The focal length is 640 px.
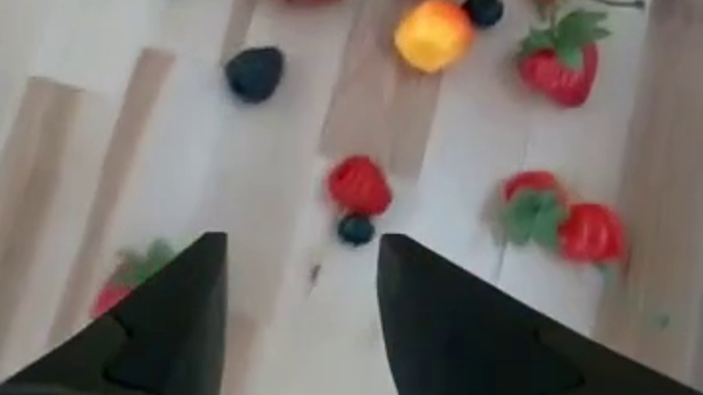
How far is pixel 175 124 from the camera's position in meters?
0.267

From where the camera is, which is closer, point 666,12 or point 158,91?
point 158,91

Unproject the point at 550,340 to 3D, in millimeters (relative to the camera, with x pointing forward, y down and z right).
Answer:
(74, 15, 21)

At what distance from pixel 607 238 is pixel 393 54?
0.116 meters

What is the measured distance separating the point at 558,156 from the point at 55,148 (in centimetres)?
21.9

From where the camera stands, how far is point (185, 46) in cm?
27.0

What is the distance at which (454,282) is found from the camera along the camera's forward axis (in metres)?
0.090

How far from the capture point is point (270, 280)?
0.269 meters

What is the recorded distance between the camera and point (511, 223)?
28.5cm

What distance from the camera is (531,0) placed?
0.991 ft

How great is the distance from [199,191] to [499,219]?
0.425ft

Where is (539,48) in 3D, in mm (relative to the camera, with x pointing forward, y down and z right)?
(282, -64, 78)

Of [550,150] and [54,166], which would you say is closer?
[54,166]

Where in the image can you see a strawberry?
[130, 276]

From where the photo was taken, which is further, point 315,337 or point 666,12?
point 666,12

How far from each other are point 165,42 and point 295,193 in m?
0.087

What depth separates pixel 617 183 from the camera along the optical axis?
303 mm

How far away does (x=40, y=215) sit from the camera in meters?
0.252
